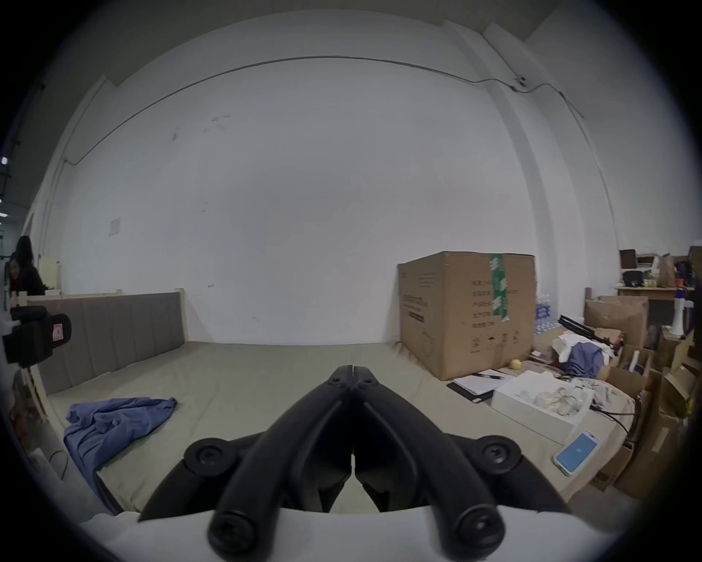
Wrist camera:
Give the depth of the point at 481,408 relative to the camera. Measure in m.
Approximately 0.472 metres.
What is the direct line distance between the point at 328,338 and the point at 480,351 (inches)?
Approximately 35.1 inches.
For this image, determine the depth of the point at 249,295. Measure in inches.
Approximately 49.4 inches.
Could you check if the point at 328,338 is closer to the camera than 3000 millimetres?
Yes.
